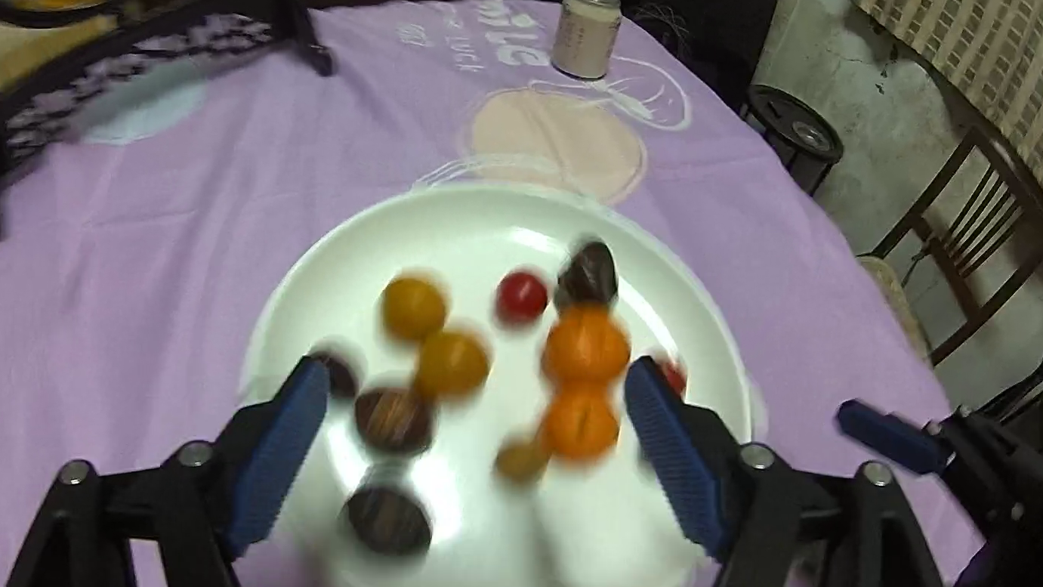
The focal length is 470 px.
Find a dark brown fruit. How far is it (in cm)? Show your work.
Pixel: (589, 278)
Edge pixels: (559, 275), (615, 272)
Size in pixels = √((615 − 559)² + (275 − 272)²) = 56 px
True size ≈ 3.1 cm
Depth = focal length × true size / size in pixels = 470 × 3.1 / 56 = 26.0 cm
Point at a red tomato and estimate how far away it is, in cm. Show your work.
Pixel: (522, 295)
Edge pixels: (521, 270), (521, 324)
Size in pixels = 324 − 270 = 54 px
True size ≈ 2.9 cm
Depth = focal length × true size / size in pixels = 470 × 2.9 / 54 = 25.2 cm
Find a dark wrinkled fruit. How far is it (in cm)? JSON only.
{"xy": [388, 523], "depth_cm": 16.0}
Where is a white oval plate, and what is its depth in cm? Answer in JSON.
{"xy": [569, 557], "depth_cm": 17.6}
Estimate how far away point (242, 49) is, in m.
0.414
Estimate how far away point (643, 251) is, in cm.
27.3
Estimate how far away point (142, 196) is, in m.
0.295
